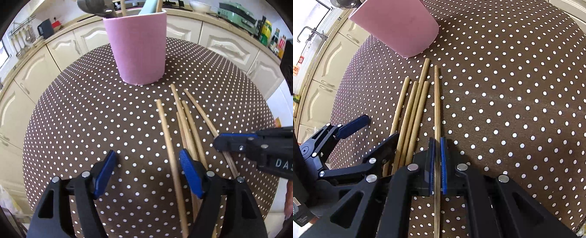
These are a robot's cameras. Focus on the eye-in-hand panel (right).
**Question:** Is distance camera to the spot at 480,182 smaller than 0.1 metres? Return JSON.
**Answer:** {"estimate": true}

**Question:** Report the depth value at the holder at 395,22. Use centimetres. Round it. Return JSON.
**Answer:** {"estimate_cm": 11}

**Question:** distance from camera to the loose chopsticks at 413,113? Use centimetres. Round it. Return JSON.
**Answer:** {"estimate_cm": 14}

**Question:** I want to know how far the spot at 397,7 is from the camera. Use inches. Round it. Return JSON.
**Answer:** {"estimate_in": 4}

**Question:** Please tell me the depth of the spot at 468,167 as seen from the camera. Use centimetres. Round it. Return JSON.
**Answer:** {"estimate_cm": 8}

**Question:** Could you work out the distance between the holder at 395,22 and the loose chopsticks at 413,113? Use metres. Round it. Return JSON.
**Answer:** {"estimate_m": 0.10}

